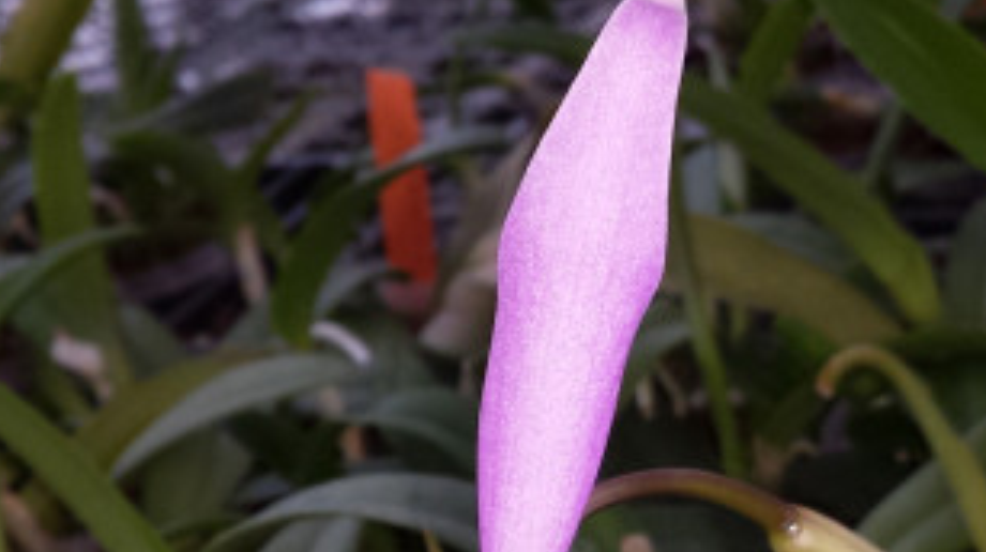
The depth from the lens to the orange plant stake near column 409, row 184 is 509 mm.
